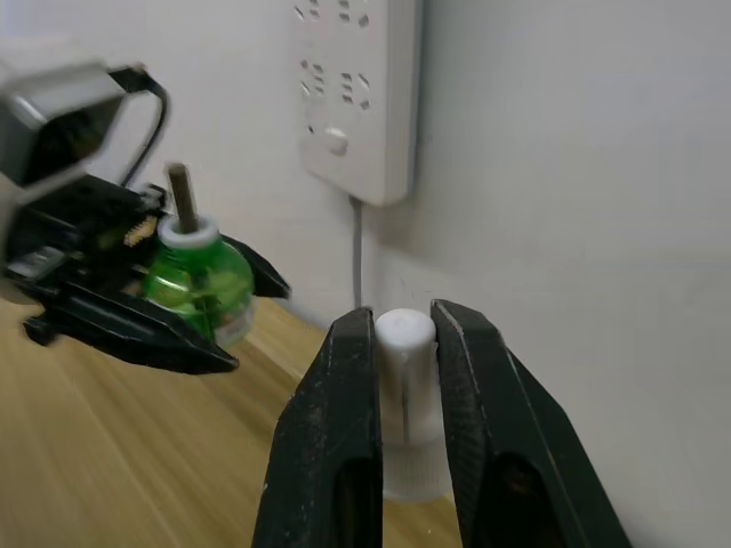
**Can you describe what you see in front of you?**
My black gripper jaws are around a white object with a rounded top, while another gripper at the left holds a small green container above a wood-look surface, with a white power strip on the pale wall behind.

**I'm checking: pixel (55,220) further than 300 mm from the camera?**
No.

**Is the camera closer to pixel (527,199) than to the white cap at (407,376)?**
No.

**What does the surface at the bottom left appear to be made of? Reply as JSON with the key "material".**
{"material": "wood or wood-look laminate"}

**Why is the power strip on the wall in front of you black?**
It isn't black; it's white.

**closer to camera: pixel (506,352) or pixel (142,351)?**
Pixel (506,352).

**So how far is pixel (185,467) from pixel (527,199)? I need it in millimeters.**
326 mm.

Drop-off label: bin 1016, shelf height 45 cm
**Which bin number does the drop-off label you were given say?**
Bin 1016

